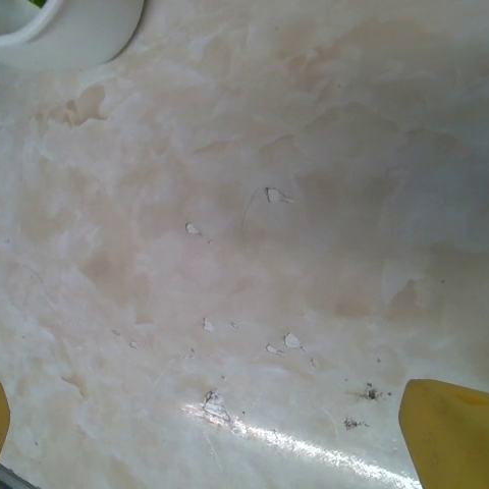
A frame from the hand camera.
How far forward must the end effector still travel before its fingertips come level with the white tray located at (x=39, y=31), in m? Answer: About 0.16 m along the axis.
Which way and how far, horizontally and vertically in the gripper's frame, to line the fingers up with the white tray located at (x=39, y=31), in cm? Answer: Move the gripper 8 cm left and 8 cm up.
